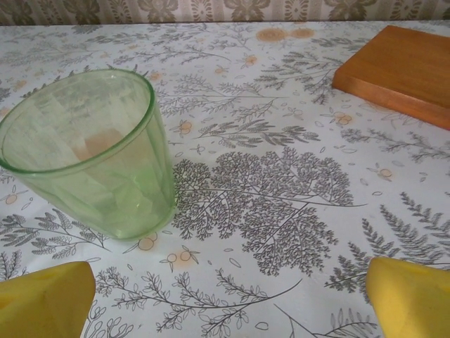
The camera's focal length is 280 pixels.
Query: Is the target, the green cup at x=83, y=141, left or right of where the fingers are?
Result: left
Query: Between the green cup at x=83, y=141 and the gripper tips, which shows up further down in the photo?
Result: the gripper tips
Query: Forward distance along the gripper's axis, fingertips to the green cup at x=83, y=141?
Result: 10.4 centimetres
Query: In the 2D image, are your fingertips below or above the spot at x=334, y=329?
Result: above
